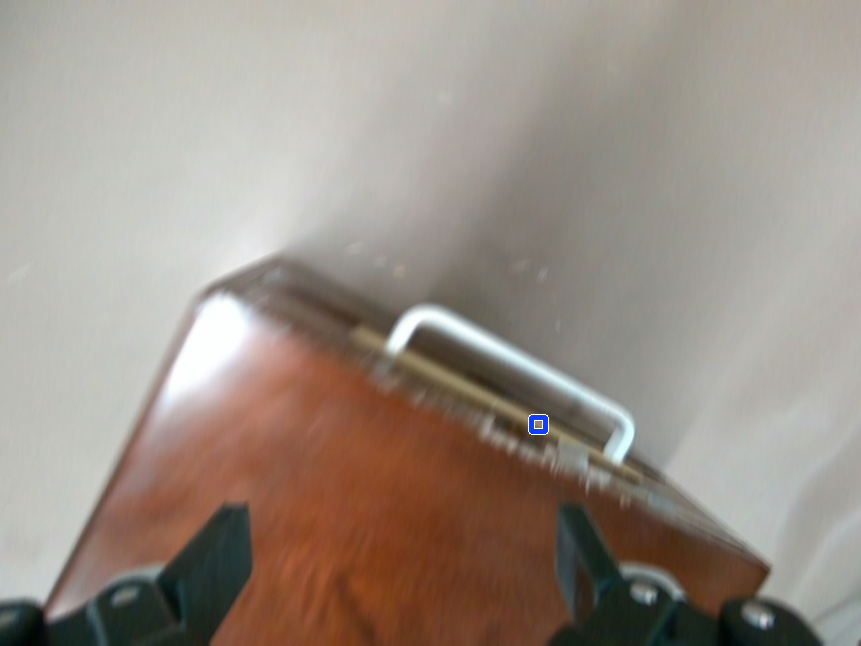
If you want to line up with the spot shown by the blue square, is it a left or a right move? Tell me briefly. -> Right!
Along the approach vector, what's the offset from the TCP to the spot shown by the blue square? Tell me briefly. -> 14.1 centimeters from the fingertips.
